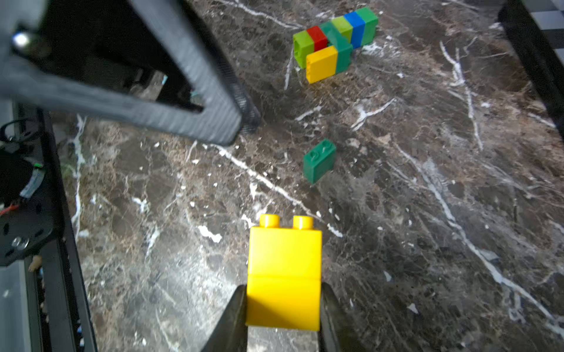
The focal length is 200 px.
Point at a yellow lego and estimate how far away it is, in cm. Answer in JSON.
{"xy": [285, 251], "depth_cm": 8.5}
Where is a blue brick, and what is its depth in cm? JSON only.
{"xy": [355, 20], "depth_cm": 27.9}
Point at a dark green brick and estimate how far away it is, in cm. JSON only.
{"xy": [320, 158], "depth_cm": 19.4}
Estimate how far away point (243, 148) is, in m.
0.258
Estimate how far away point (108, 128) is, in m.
0.304
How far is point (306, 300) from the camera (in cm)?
8.1
